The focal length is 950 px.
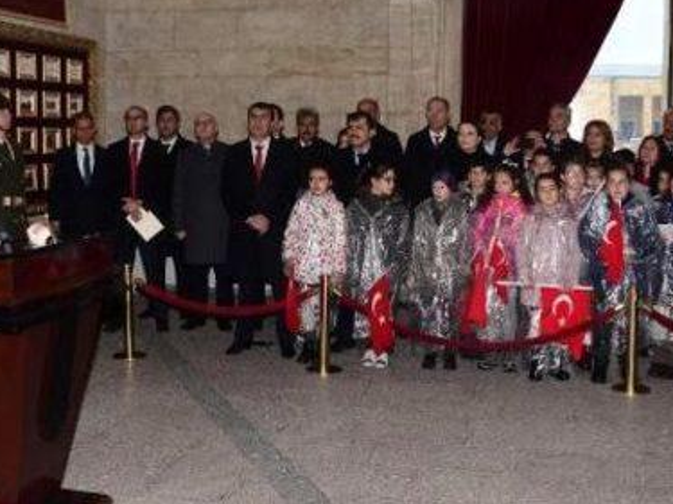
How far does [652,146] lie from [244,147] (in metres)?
3.18

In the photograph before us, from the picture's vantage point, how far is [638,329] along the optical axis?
6179 millimetres

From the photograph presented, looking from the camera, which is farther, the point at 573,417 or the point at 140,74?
the point at 140,74

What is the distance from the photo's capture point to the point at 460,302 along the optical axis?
6.73 m

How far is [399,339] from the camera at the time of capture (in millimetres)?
7575

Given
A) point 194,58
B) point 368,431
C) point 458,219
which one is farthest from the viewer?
point 194,58

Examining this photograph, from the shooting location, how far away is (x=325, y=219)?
6.70 meters

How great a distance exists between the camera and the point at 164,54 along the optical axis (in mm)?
10162

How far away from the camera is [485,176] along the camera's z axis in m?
6.72

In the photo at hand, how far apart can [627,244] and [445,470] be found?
94.6 inches

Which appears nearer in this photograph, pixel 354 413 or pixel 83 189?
pixel 354 413

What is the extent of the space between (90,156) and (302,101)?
2.65 metres

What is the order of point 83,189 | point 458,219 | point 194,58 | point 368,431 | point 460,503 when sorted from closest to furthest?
point 460,503, point 368,431, point 458,219, point 83,189, point 194,58

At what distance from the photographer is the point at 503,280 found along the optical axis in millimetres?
6532

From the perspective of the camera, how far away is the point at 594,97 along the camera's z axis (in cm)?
973

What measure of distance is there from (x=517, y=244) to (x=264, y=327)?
269cm

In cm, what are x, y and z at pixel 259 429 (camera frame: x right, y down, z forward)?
(-43, 99, 536)

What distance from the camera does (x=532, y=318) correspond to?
6.54 meters

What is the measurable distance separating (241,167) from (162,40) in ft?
10.8

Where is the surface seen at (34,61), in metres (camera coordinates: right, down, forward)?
(-2.81, -1.77, 8.79)

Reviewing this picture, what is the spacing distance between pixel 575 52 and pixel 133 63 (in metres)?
4.64

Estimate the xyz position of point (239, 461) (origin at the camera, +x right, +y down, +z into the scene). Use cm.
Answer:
(-48, 105, 482)

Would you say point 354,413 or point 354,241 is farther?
point 354,241
